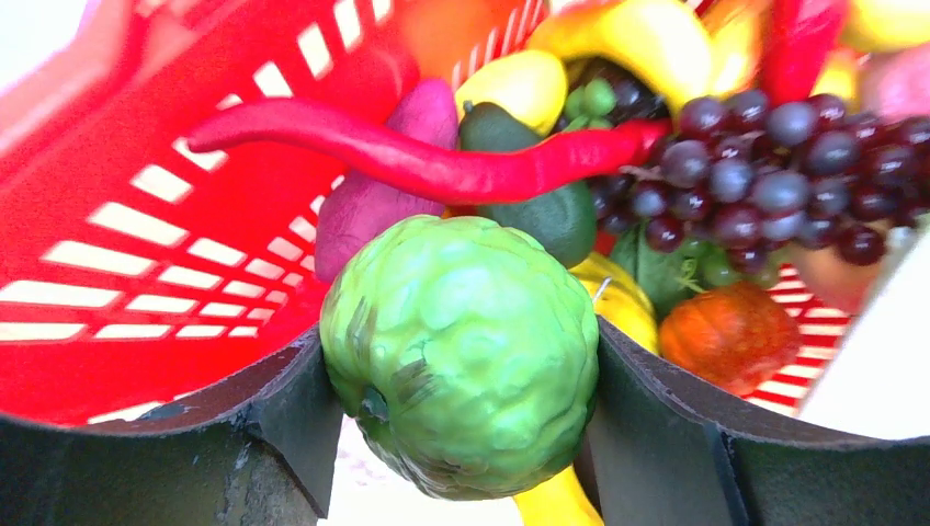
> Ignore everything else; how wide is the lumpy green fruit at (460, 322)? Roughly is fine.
approximately 65 millimeters
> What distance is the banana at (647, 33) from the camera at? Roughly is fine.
approximately 230 millimeters
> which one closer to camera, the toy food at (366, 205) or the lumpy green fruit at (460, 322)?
the lumpy green fruit
